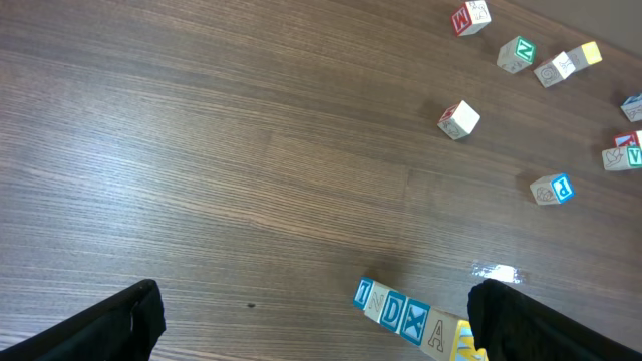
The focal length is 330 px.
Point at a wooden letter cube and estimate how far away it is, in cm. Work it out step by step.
Position in the image: (516, 58)
Opposite edges: (502, 48), (531, 63)
Apparent size = sqrt((531 - 502)^2 + (63 - 48)^2) = 33 px
Actual size: about 4.1 cm
Depth = focal length * actual size / apparent size = 330 * 4.1 / 33 = 41.0 cm
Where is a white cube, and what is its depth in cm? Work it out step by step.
Position in the image: (459, 119)
Opposite edges: (447, 110), (471, 131)
Apparent size = sqrt((471 - 447)^2 + (131 - 110)^2) = 32 px
Actual size: about 3.7 cm
Depth = focal length * actual size / apparent size = 330 * 3.7 / 32 = 38.2 cm
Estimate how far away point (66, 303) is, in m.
0.274
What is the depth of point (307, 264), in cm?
33.3
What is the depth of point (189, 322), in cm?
29.7
